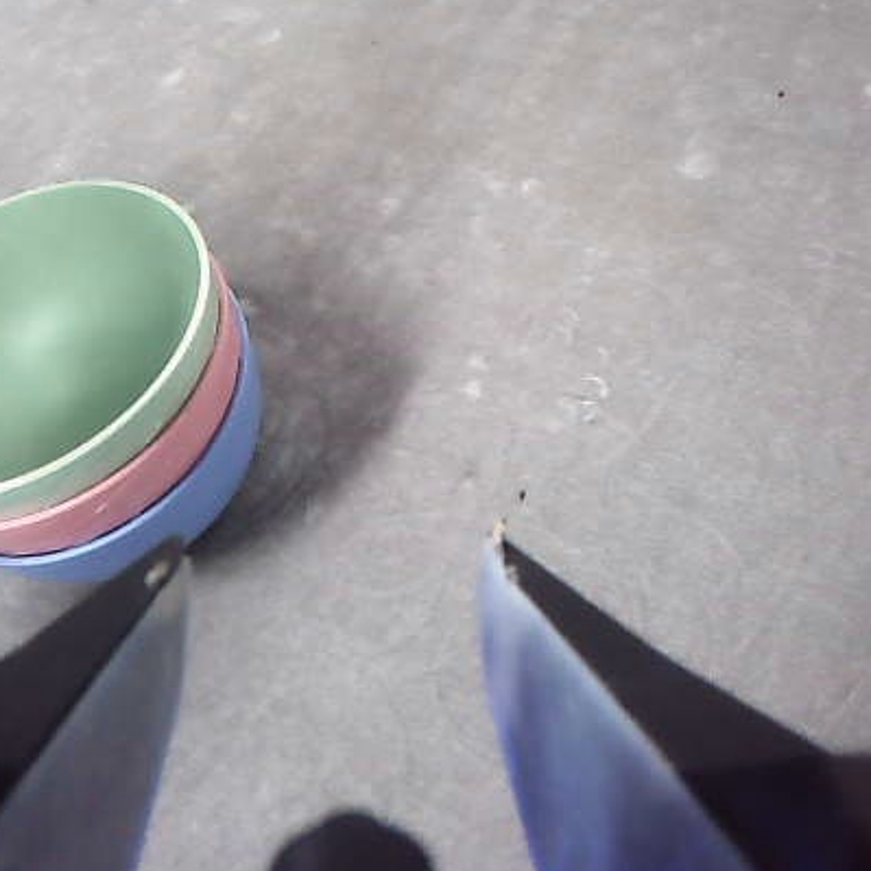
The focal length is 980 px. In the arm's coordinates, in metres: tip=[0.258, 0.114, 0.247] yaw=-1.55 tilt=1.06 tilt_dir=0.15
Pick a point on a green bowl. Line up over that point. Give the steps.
Green bowl: pixel (40, 339)
Going straight down, the gripper lands: below the image
Error right in the image ≈ -0.175 m
Error up in the image ≈ 0.224 m
Image right, in the arm's axes = (cos(yaw), sin(yaw)) = (cos(-1.55), sin(-1.55)) = (0.021, -1.000)
Image up, in the arm's axes = (-sin(yaw), cos(yaw)) = (1.000, 0.021)
Move = error right * image right + error up * image up = -0.175 * (0.021, -1.000) + 0.224 * (1.000, 0.021) = (0.220, 0.180) m
Target = tip + move = (0.258, 0.114) + (0.220, 0.180) = (0.478, 0.294) m
Length of the move = sqrt(0.220^2 + 0.180^2) = 0.284 m
Lined up to begin with (within 0.02 m)? 0.284 >= 0.02, so no
